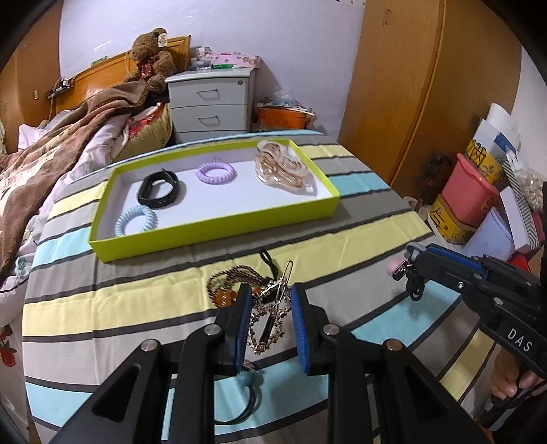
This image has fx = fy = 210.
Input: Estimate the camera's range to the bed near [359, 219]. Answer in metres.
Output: 0.252 m, roughly.
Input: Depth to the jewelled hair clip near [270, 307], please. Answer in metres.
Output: Looks like 0.124 m.
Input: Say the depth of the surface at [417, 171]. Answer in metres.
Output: Its depth is about 0.660 m.
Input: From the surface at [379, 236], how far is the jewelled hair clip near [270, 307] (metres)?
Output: The distance is about 0.181 m.
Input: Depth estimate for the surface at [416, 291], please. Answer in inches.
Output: It's about 5.1 in away.
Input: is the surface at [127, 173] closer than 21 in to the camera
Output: yes
